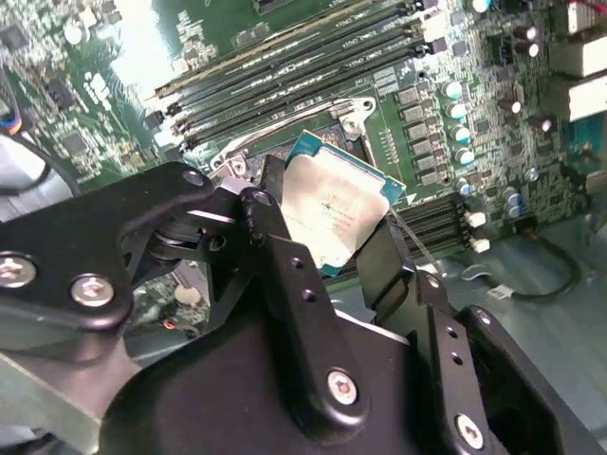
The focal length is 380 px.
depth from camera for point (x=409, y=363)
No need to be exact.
9 cm
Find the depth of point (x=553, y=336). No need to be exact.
19 cm
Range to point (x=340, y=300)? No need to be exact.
27 cm
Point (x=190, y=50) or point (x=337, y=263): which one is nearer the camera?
Point (x=337, y=263)
